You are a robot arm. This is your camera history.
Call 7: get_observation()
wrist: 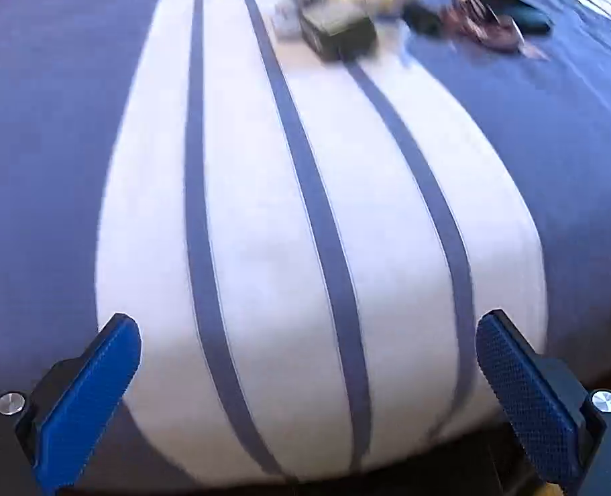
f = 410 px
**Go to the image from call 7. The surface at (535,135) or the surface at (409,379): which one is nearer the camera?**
The surface at (409,379) is closer to the camera.

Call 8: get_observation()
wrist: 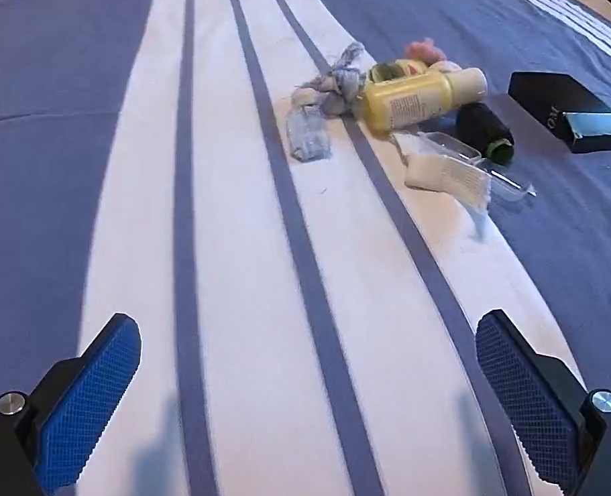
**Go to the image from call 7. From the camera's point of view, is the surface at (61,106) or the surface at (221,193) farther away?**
Farther: the surface at (61,106)

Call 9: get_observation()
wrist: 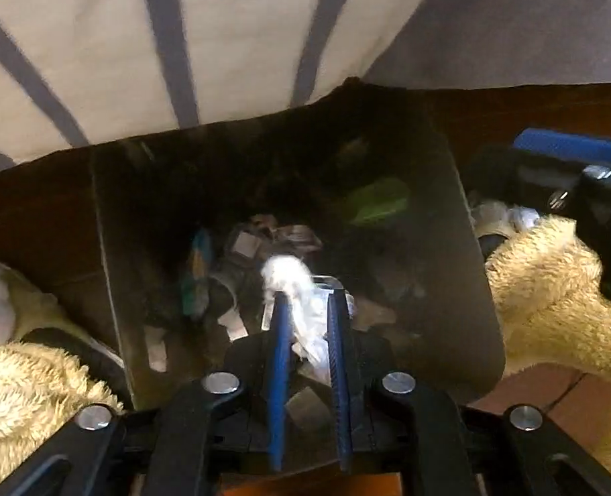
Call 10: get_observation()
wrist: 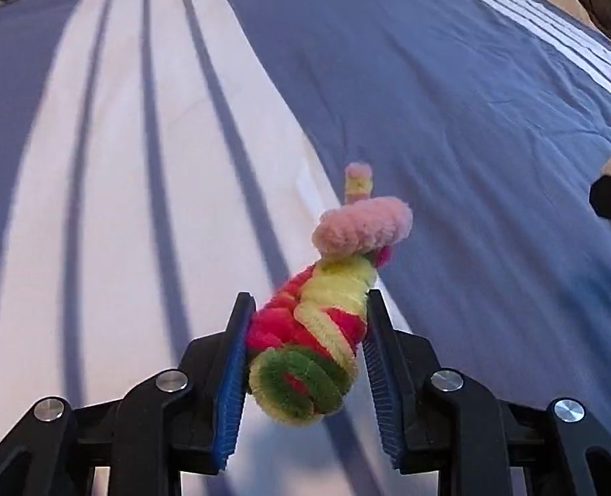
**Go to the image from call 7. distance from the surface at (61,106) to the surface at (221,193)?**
Approximately 16.2 cm.

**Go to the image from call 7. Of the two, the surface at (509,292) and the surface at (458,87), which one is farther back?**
The surface at (458,87) is the farther one.

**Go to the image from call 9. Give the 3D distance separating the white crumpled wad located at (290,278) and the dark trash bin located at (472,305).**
My estimate is 12.7 cm.

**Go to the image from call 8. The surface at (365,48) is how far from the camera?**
Somewhere near 33.5 cm.

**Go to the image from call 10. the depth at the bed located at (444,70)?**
That's 35.7 cm.

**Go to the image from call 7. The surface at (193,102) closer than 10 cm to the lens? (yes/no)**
No

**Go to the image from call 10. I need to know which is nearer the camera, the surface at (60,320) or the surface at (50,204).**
I'd say the surface at (60,320).

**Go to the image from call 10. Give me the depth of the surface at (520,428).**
6.7 cm.

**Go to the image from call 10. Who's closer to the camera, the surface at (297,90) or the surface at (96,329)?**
Looks like the surface at (96,329).

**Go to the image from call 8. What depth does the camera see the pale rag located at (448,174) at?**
About 21.4 cm from the camera.

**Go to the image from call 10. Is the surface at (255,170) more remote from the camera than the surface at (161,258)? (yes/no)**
Yes

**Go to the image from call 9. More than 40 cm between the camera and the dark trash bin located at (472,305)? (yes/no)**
No

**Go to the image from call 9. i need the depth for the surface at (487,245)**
I'd estimate 40.8 cm.

